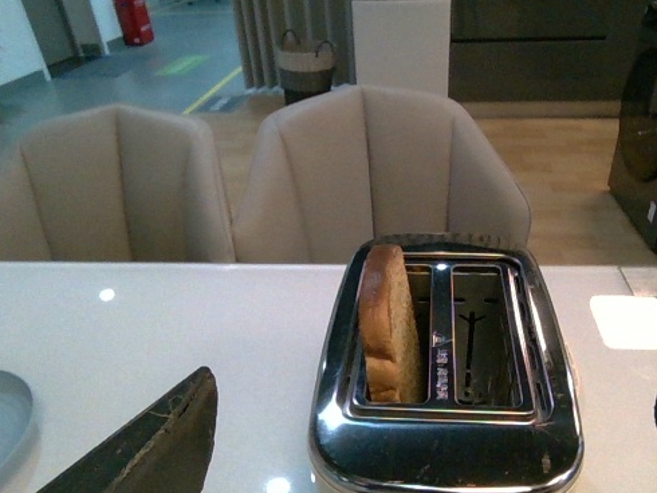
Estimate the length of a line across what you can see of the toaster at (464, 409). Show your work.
True size ≈ 14.9 cm
Endpoints: (311, 409), (577, 409)
Size in pixels = 577 - 311 = 266 px
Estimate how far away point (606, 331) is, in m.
0.64
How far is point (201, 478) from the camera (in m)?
0.09
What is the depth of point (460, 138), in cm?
92.6
